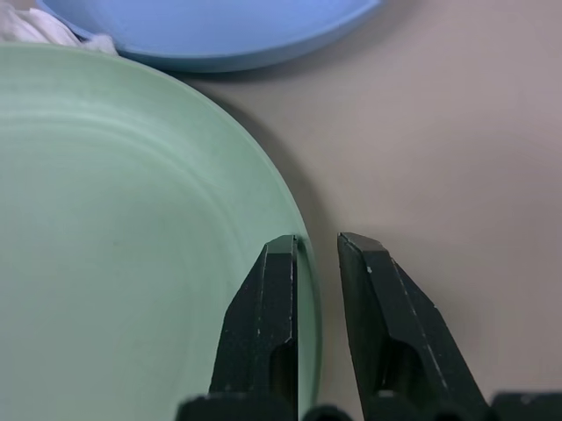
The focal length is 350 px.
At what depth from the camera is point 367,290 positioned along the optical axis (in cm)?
7.5

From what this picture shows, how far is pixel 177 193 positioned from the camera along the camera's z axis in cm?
12.7

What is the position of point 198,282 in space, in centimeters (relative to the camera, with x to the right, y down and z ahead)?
(-2.6, 2.4, 11.6)

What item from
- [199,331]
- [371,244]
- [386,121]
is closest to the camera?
[371,244]

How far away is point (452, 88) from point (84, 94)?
0.147 metres

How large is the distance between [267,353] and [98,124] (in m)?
0.115

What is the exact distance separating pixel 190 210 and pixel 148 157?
27mm

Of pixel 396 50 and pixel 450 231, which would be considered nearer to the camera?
pixel 450 231

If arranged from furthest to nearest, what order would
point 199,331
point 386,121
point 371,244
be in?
point 386,121
point 199,331
point 371,244

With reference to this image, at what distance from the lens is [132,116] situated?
13.0cm

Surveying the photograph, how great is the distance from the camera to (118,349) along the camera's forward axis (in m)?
0.109

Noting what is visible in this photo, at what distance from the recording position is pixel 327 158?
0.133 metres

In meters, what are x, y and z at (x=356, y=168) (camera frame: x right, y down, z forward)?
(0.030, -0.016, 0.130)

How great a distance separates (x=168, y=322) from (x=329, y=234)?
0.206 feet

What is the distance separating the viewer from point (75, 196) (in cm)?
12.8

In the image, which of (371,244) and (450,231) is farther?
(450,231)

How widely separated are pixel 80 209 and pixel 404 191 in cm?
12.0

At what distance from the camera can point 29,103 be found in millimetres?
136

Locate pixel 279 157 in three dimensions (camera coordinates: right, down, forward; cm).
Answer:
(0.1, -2.1, 13.7)

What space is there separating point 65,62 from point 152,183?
5.5 cm

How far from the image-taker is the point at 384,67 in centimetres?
14.6

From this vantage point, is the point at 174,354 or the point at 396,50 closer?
the point at 174,354

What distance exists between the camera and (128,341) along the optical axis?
11.0 centimetres
